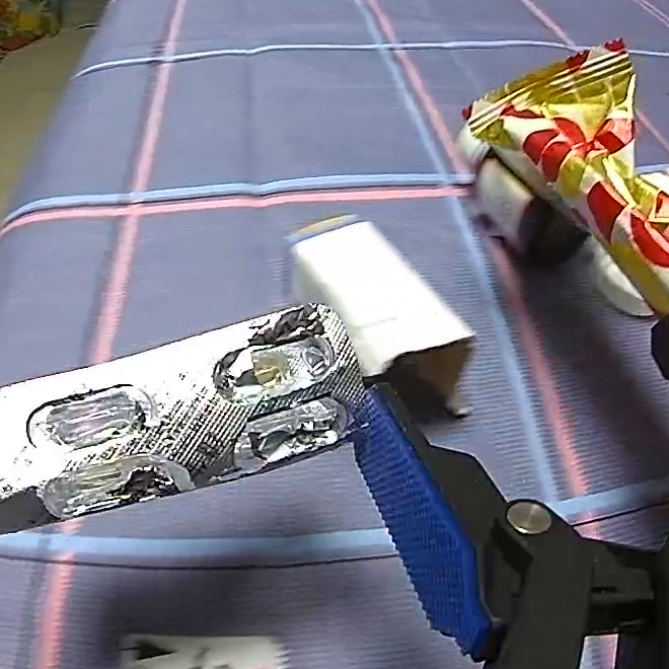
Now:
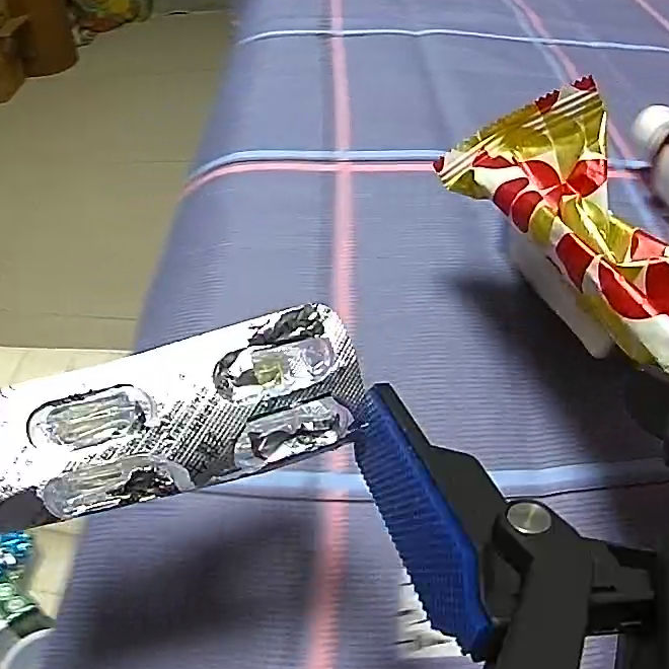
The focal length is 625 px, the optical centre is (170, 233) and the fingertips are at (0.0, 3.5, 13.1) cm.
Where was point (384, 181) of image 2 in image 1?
[172, 223]
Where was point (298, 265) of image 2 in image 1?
[72, 320]
